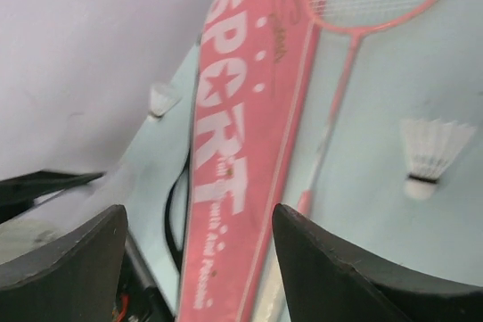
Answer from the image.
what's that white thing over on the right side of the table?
it's a shuttlecock.

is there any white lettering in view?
yes, there is

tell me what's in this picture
a pale tabletop holds a badminton racket, shuttlecocks and a long red item with white lettering, with dark gripper fingers at the bottom.

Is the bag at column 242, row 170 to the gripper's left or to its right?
Right, judging by the image.

